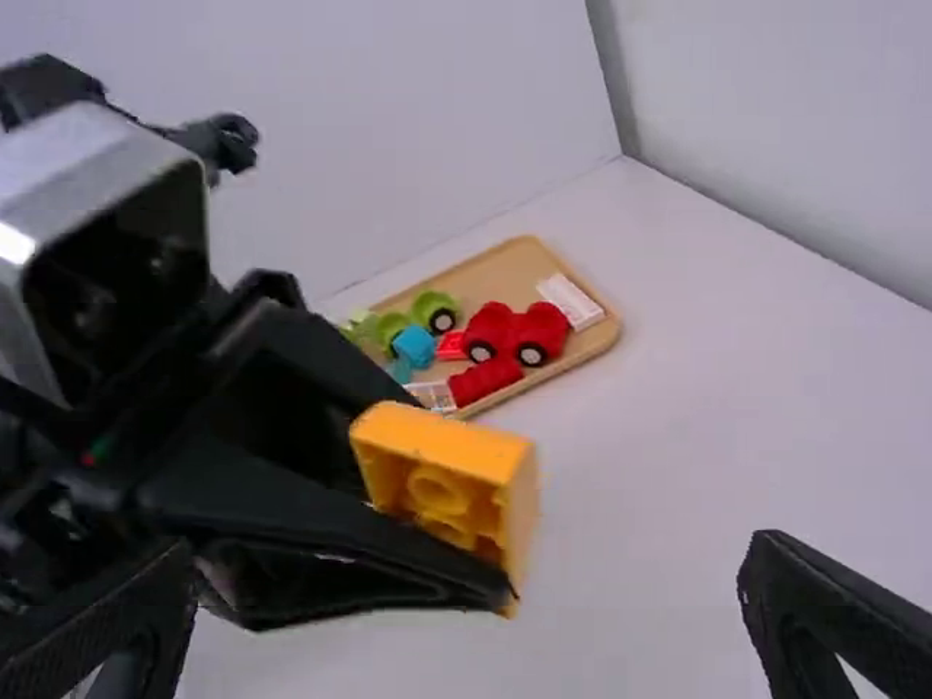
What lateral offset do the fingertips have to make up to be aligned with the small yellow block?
Left: 0.2 cm
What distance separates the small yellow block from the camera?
~10.7 cm
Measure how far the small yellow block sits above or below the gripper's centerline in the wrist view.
Up: 0.5 cm
